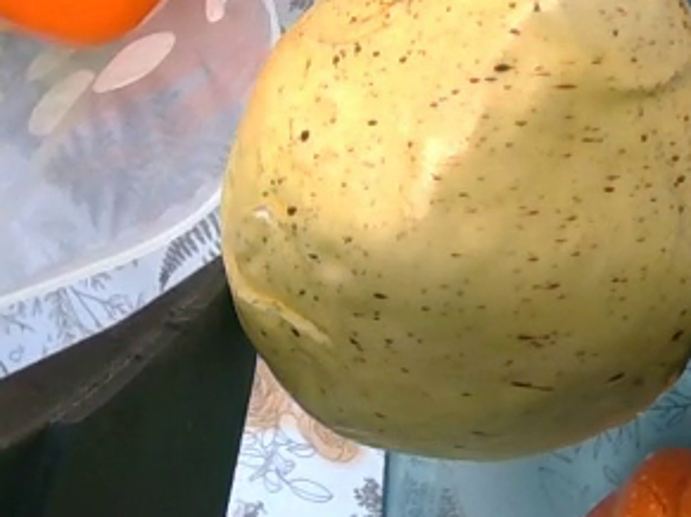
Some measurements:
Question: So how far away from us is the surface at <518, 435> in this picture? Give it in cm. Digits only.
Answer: 11.8

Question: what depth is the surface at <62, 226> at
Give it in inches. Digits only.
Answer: 17.1

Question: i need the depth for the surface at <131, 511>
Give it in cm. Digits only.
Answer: 10.2

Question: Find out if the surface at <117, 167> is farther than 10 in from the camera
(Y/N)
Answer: Y

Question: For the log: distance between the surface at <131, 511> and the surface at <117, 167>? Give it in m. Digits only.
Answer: 0.319

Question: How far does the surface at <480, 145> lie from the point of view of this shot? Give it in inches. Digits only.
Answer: 3.9

